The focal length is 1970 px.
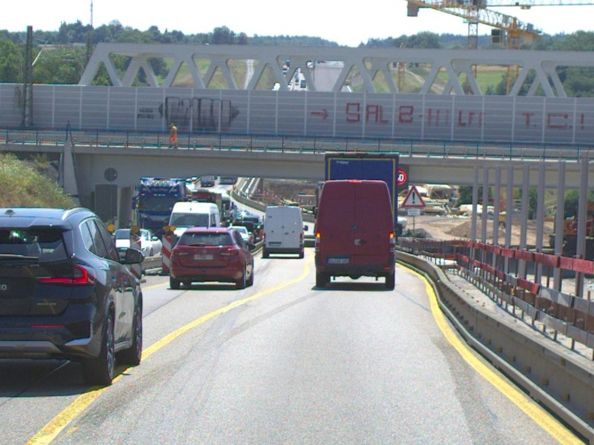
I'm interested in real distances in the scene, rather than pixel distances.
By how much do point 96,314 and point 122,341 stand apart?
971 millimetres

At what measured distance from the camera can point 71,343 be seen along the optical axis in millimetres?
16643

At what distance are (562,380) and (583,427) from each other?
1.93 metres

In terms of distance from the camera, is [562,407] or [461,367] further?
[461,367]

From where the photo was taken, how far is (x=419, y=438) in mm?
13959

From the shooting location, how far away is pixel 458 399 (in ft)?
56.0

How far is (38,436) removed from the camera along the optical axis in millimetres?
13664

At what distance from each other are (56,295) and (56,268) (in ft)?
0.77

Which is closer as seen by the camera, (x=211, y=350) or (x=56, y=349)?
(x=56, y=349)

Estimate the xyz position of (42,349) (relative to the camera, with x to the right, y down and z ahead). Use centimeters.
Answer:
(-213, 106, 1648)

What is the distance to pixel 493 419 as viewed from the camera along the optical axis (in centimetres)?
1532

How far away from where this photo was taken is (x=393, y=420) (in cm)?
1517

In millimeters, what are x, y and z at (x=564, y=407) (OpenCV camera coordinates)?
(2242, 1540, 16476)

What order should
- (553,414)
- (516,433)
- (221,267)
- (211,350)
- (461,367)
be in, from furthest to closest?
(221,267)
(211,350)
(461,367)
(553,414)
(516,433)

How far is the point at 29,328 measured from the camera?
1646 centimetres

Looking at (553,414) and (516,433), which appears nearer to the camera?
(516,433)

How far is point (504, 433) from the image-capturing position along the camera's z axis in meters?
14.4

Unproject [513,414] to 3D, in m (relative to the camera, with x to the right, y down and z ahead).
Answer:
(1.74, 1.54, 15.87)

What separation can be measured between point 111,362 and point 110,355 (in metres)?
0.06

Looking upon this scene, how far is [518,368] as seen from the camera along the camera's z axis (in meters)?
20.7

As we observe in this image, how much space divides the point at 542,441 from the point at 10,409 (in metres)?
4.38

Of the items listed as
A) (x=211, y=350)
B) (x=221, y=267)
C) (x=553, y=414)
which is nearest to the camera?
(x=553, y=414)

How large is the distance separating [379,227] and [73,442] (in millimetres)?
33918
